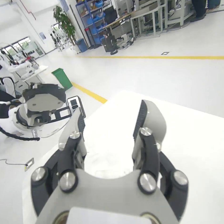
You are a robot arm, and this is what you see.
[request] If you measured from the camera, would the surface at (16, 172) or the green bin at (62, 78) be closer?
[reply] The surface at (16, 172)
[request] Where along the depth axis is the surface at (124, 83), counting from the camera? Write numbers in words.
[reply] One hundred ninety-three centimetres
[request] the surface at (35, 37) or the surface at (158, 43) nearer to camera
[reply] The surface at (158, 43)
